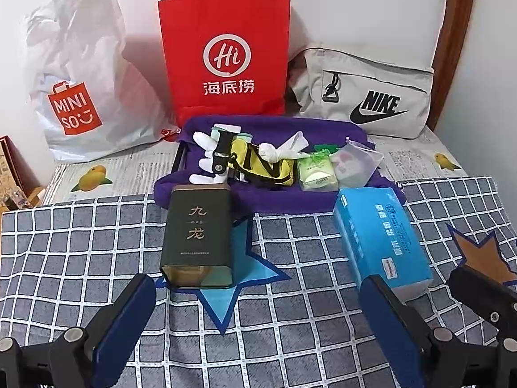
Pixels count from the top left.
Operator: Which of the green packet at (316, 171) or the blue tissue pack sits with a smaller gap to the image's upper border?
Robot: the green packet
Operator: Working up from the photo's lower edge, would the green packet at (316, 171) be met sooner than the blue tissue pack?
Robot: no
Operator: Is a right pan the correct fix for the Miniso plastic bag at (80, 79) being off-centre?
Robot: no
